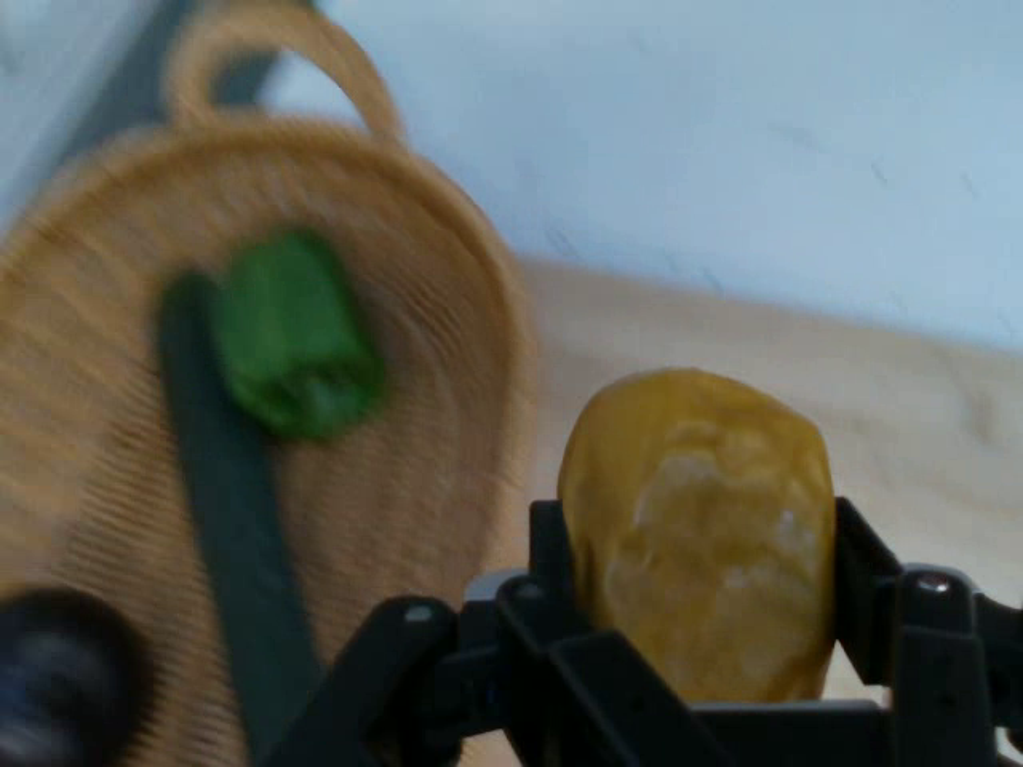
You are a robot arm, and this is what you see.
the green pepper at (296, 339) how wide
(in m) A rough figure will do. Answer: approximately 0.06 m
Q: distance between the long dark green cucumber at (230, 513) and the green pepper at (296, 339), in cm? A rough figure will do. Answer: approximately 8 cm
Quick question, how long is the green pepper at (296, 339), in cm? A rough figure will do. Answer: approximately 9 cm
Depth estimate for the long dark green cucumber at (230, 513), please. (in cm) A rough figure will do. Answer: approximately 41 cm
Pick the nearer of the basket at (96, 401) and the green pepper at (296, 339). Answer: the green pepper
